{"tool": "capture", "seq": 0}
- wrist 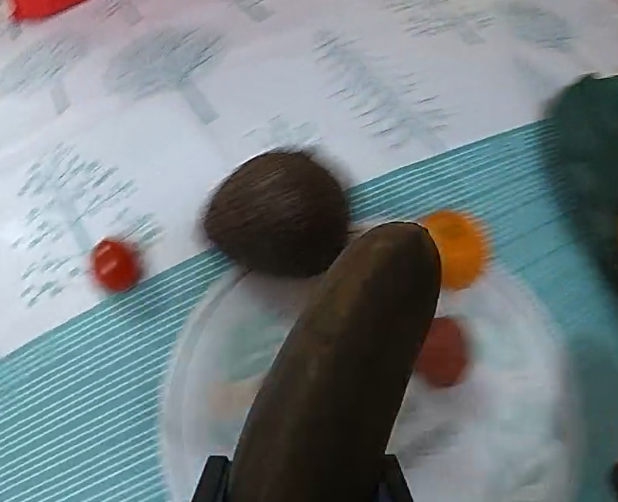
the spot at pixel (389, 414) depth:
3.9 in
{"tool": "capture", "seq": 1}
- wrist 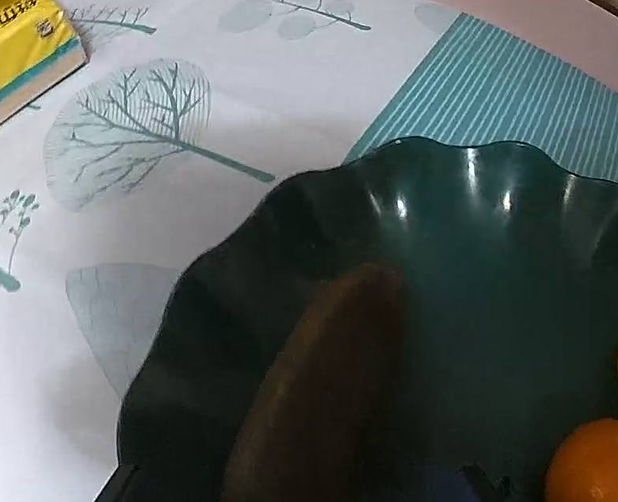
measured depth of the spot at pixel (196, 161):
8.1 in
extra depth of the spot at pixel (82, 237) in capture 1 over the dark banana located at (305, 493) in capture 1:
3.0 in
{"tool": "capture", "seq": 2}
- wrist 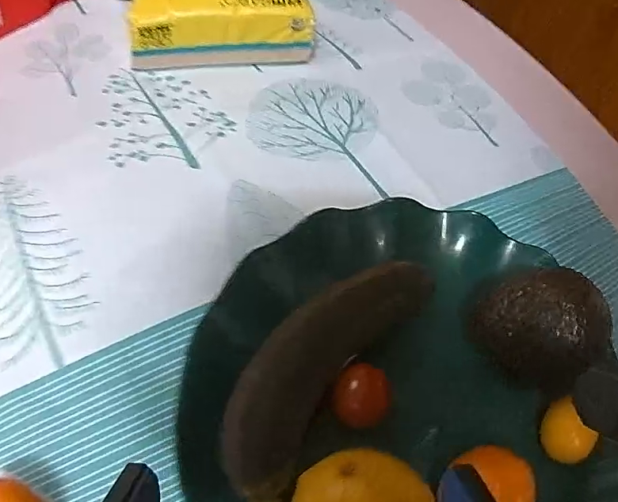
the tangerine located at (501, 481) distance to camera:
6.6 in
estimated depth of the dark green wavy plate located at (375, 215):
10.1 in
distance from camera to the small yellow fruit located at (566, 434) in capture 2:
7.8 in
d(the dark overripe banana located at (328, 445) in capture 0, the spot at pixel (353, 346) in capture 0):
0.8 in
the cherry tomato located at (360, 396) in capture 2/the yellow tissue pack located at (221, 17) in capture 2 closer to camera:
The cherry tomato
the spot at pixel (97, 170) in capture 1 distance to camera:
8.1 in
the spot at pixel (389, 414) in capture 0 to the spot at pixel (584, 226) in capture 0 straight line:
9.2 in
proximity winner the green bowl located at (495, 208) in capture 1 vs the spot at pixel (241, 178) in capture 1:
The green bowl located at (495, 208) in capture 1
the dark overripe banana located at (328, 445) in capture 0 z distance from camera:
3.4 in
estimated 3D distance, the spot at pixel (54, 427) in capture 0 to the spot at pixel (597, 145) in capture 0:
14.6 in
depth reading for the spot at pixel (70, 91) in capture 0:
12.4 in
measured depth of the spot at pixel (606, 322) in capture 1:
6.3 in
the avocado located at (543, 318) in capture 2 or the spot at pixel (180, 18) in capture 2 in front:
The avocado located at (543, 318) in capture 2
